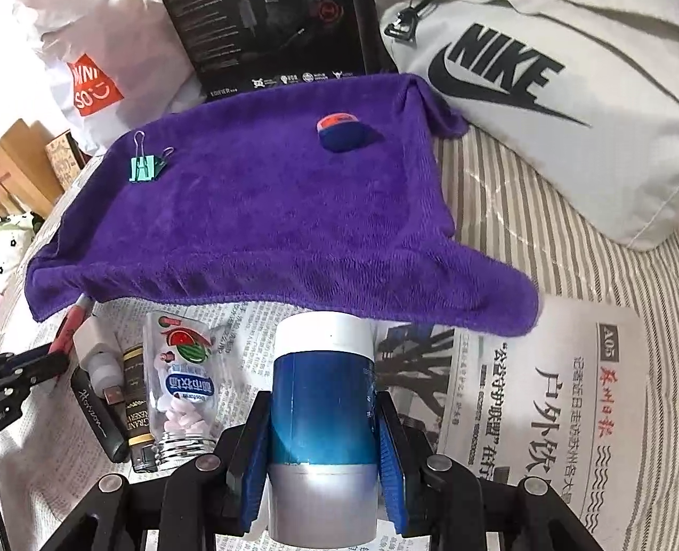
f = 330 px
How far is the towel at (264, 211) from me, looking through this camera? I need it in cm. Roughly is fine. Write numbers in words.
Twenty-two centimetres.

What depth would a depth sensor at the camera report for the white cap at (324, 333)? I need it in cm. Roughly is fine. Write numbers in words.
Ten centimetres.

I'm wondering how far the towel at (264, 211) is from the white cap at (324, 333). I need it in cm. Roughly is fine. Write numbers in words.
Fourteen centimetres.

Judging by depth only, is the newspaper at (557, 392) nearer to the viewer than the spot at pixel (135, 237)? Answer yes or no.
Yes.

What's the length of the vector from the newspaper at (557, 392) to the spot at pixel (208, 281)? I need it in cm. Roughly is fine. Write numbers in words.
Nineteen centimetres.

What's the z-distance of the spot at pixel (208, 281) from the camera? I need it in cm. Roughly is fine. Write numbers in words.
Seventeen centimetres.

